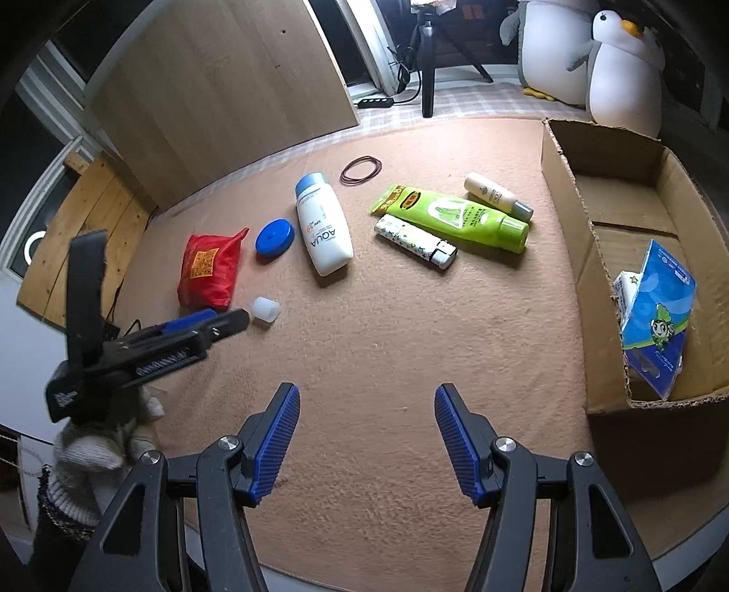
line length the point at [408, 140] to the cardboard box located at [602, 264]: 30 cm.
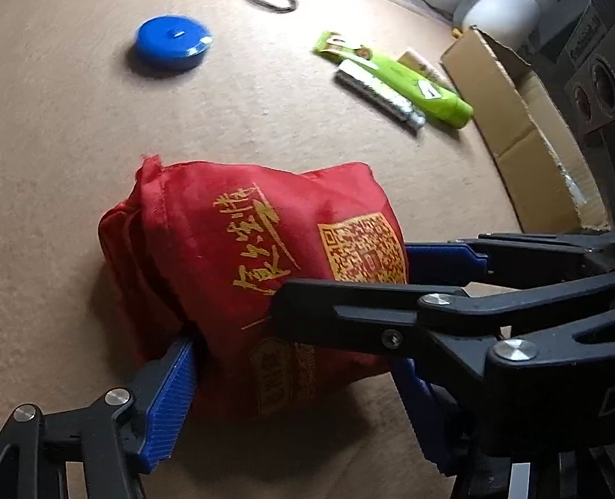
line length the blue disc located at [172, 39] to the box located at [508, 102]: 31 cm.
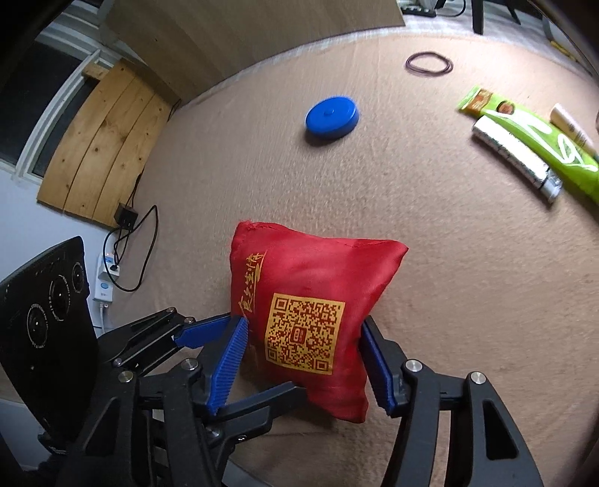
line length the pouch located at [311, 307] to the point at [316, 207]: 10 cm.
